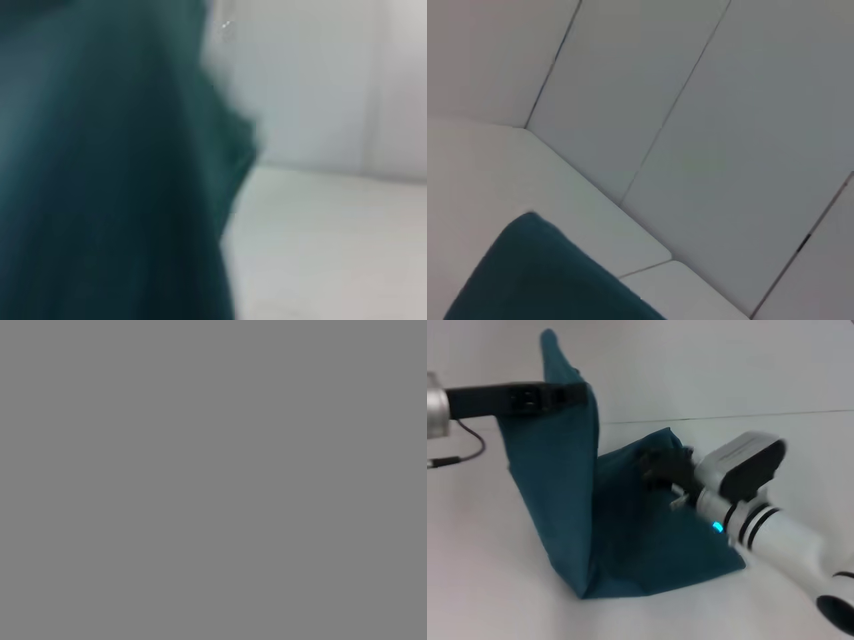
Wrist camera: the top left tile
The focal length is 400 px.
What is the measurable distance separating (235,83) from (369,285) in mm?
762

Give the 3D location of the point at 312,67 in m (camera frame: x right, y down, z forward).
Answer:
(0.230, -0.230, 0.985)

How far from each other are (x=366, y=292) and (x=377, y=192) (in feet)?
1.370

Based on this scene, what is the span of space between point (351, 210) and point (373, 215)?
3.9 cm

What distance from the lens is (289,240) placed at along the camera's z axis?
605mm

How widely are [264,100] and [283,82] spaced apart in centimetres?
7.1

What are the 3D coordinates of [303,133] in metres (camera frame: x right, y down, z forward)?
(0.217, -0.073, 1.026)

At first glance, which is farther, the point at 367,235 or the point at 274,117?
the point at 274,117

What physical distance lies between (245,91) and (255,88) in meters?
0.032

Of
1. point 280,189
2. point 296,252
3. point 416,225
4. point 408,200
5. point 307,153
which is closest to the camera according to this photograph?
point 296,252

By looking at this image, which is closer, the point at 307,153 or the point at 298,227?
the point at 298,227

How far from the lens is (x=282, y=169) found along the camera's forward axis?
107.1 cm

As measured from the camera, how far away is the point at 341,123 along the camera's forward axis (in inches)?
37.96

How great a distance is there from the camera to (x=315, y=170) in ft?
3.362

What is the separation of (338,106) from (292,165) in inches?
7.56

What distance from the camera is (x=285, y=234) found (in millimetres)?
623

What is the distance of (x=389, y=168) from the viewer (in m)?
0.915

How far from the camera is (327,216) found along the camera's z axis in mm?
701

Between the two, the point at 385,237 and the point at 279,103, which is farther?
the point at 279,103

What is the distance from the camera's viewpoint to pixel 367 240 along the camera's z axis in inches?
23.22

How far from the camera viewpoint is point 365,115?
92.8cm

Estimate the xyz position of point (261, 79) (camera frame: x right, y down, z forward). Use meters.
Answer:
(0.118, -0.220, 1.073)

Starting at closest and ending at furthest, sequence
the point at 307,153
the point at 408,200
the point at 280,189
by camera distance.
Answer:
the point at 408,200 → the point at 280,189 → the point at 307,153
